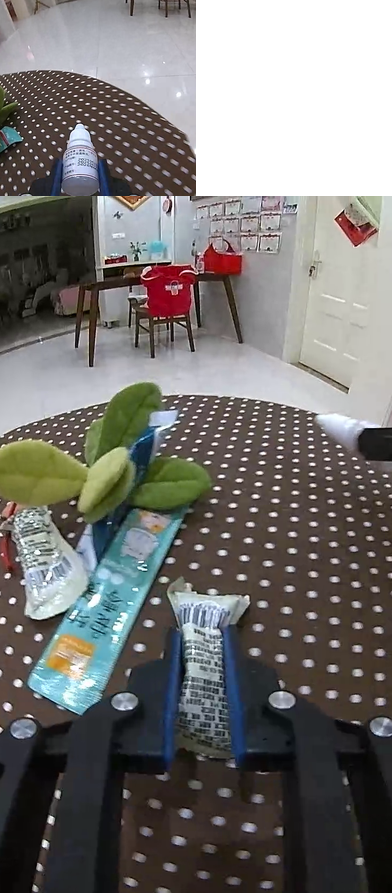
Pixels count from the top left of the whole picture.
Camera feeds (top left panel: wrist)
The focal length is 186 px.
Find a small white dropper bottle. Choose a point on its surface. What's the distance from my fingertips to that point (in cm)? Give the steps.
Where the fingertips would meet: pixel (81, 170), depth ≈ 12.9 cm
Small white dropper bottle: pixel (81, 167), depth ≈ 10.5 cm
Ahead = object depth − fingertip depth = 10.5 − 12.9 = -2.4 cm
Right of the fingertips ≈ 0.0 cm
Down from the fingertips ≈ -0.9 cm
Distance = √(ahead² + right² + down²) = √((-2.4)² + 0.0² + (-0.9)²) = 2.6 cm
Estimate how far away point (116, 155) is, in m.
0.155
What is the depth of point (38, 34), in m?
2.428
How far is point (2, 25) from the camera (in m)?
2.579
